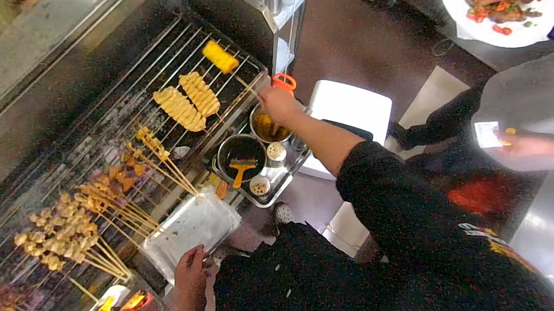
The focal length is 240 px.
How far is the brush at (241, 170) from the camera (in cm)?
80.8
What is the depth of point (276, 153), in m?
0.770
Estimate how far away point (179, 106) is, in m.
0.661
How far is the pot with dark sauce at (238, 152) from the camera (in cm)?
83.9
